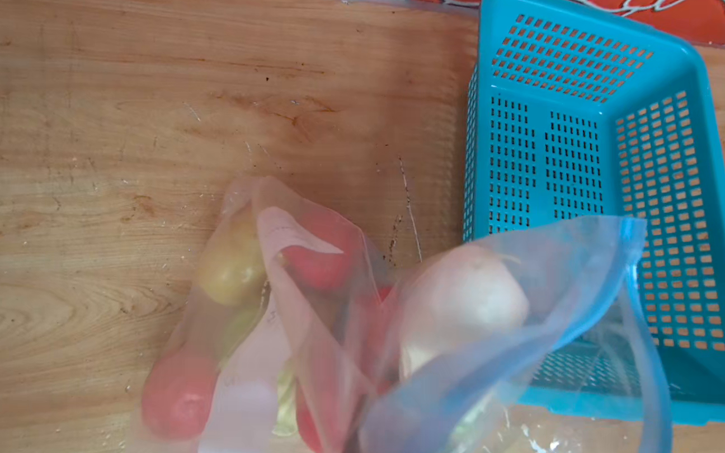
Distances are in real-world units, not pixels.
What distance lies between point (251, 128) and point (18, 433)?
11.65 inches

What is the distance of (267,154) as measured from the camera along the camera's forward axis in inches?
15.23

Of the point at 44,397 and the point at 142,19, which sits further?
the point at 142,19

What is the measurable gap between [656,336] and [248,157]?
45.3 centimetres

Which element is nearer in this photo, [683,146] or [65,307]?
[65,307]

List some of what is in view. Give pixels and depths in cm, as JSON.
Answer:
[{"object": "table", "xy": [4, 166], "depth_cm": 34.2}, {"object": "teal basket", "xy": [574, 154], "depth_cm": 45.1}]

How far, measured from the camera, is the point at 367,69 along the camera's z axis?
1.403 feet

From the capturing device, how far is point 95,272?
13.36 inches

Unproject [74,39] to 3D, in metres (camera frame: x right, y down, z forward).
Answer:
(-0.287, -0.175, 0.374)

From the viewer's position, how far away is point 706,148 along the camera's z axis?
1.191 feet

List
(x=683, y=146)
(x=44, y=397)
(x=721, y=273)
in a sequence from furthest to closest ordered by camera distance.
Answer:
(x=683, y=146)
(x=721, y=273)
(x=44, y=397)

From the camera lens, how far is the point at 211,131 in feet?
1.249

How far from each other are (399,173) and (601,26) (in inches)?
10.01

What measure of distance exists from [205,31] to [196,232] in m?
0.207

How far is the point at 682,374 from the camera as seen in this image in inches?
13.80

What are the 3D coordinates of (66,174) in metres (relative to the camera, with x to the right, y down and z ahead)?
(-0.269, -0.045, 0.350)

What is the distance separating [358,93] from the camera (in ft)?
1.374

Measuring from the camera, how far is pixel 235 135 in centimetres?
38.4
